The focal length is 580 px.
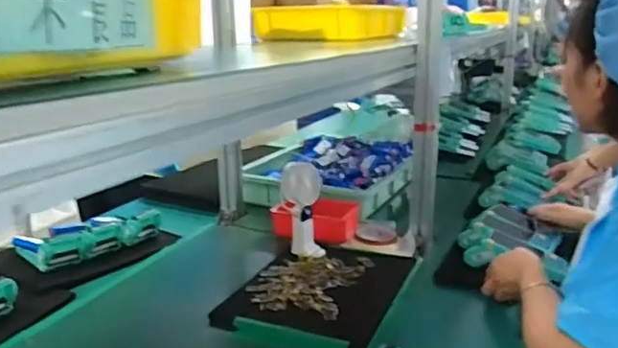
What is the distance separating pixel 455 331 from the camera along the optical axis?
0.980 meters

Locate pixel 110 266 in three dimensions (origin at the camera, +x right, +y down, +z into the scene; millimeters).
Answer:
(-394, 183, 1142)

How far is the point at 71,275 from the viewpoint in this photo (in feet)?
3.561

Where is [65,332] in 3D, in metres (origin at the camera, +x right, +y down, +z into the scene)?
(-0.385, 0.250, 0.906)

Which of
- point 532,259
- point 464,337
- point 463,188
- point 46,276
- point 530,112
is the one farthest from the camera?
point 530,112

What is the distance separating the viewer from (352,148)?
1.707 meters

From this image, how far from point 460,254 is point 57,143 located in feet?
2.976

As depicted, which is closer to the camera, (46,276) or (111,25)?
(111,25)

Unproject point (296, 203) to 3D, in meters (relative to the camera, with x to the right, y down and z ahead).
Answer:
(-0.024, 0.056, 1.100)

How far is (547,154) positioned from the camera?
1.914 meters

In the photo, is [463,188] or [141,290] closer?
[141,290]

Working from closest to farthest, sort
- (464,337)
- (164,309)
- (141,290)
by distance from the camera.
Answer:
(464,337)
(141,290)
(164,309)

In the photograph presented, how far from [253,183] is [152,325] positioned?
418 mm

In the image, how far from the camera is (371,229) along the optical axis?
4.223 feet

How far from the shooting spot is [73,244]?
1.097 meters

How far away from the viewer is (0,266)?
43.74 inches

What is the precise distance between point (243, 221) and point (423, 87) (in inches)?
21.24

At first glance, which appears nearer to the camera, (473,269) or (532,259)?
(532,259)

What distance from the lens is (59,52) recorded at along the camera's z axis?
0.358 meters

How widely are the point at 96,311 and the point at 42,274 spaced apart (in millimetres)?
148

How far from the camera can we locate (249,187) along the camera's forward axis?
4.602ft

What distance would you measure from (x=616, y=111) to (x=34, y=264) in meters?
1.024

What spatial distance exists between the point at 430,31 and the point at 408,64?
79mm
